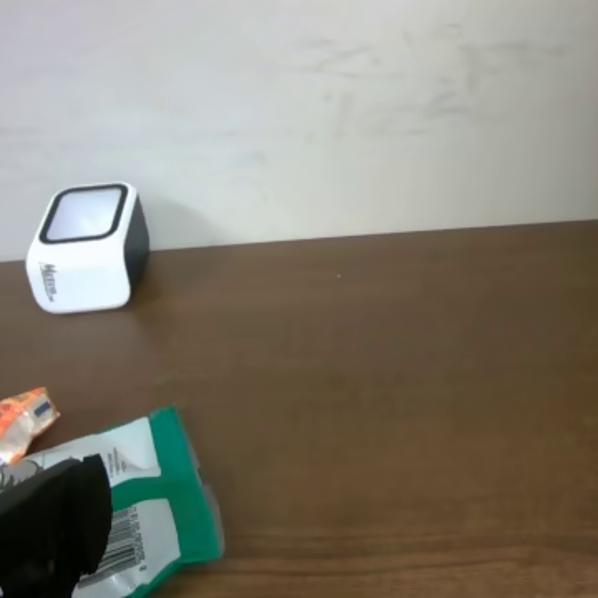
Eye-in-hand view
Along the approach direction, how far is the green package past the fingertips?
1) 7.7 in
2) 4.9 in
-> 2
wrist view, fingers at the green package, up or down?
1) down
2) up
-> 1
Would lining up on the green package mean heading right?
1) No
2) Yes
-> 1
